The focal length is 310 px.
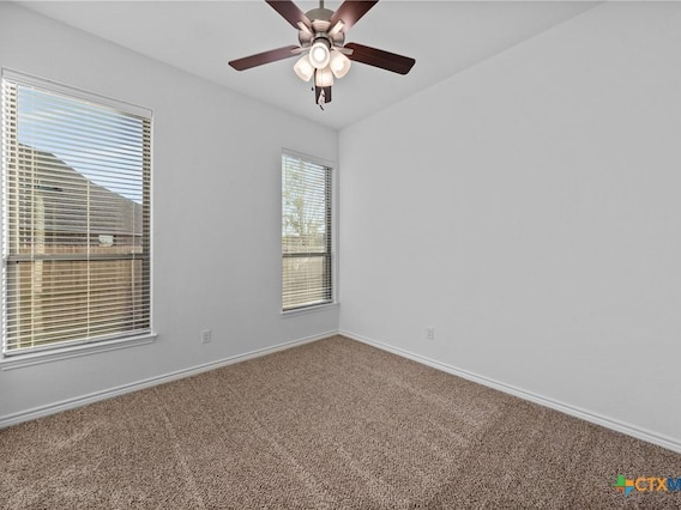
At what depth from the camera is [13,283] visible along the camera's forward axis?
6.51 feet

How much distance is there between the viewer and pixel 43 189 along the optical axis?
6.82 feet

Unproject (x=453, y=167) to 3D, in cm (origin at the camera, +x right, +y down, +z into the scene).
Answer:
(104, -81, 287)

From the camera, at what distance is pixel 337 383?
8.79 ft

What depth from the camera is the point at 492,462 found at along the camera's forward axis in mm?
1737

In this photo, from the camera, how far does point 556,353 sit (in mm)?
2318

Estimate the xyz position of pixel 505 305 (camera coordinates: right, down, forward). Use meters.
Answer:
(1.35, 0.42, 2.57)

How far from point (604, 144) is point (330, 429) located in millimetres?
2595

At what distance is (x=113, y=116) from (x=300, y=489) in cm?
287

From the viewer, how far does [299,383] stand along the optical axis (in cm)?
267

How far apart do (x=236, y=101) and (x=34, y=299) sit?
2343 mm

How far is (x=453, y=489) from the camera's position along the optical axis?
1.55 meters

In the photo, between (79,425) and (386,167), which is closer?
(79,425)

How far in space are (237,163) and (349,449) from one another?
2.63m

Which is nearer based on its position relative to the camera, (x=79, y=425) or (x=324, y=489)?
(x=324, y=489)

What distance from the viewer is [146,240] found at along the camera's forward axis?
2.56 meters

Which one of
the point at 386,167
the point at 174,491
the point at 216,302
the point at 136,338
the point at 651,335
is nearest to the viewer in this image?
the point at 174,491

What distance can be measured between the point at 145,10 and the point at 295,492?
10.0 feet

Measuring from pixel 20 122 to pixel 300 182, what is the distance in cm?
234

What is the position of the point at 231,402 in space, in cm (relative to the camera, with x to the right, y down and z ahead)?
(-83, 113, 233)

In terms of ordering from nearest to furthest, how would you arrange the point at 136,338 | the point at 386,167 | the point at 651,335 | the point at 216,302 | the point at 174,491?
1. the point at 174,491
2. the point at 651,335
3. the point at 136,338
4. the point at 216,302
5. the point at 386,167

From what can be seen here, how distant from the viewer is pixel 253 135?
3.17 m

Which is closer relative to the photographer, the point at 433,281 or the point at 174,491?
the point at 174,491
